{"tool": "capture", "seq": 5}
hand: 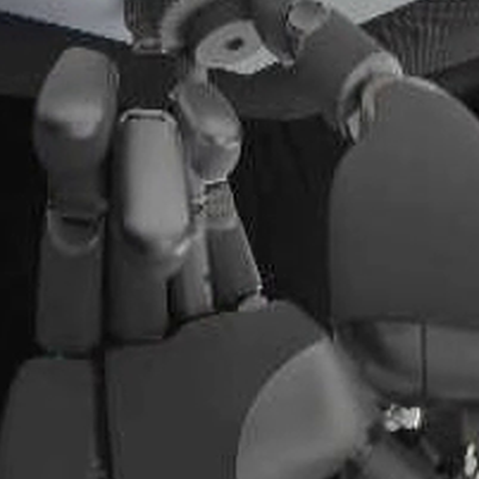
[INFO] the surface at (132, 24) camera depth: 127 millimetres
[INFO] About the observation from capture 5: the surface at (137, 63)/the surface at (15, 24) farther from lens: The surface at (137, 63)
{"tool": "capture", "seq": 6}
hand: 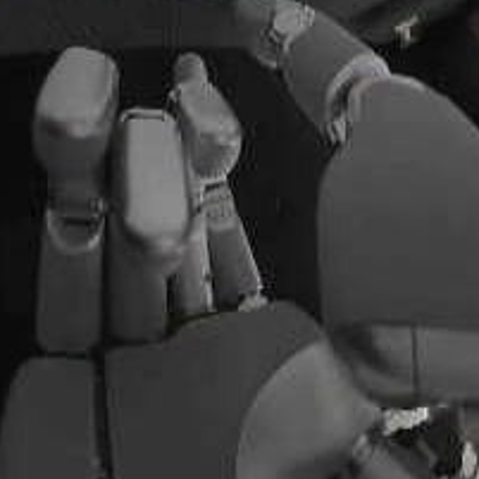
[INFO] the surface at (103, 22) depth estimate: 217 millimetres
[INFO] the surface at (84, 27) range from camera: 209 millimetres
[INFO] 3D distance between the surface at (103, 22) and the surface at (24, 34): 65 millimetres
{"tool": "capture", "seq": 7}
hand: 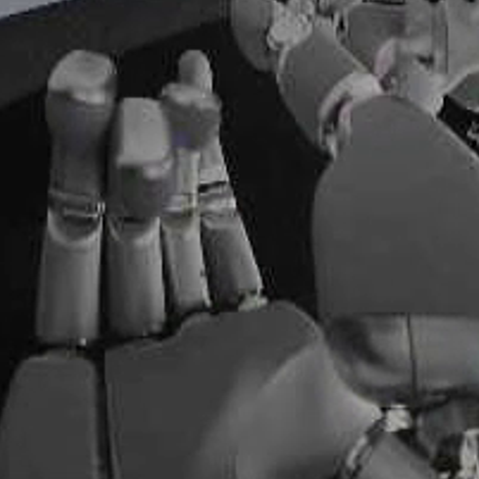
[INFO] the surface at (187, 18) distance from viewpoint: 412 millimetres
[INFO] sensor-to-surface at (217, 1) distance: 434 millimetres
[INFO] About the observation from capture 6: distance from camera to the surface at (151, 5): 224 millimetres
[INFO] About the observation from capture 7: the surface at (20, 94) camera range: 257 millimetres
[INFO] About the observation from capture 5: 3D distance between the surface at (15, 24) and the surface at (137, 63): 95 millimetres
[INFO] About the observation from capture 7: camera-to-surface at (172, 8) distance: 351 millimetres
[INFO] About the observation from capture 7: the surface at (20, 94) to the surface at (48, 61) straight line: 41 millimetres
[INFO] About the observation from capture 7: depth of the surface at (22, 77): 239 millimetres
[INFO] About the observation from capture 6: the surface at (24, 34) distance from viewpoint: 178 millimetres
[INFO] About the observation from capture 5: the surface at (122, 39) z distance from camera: 163 millimetres
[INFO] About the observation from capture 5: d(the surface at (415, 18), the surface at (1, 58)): 321 millimetres
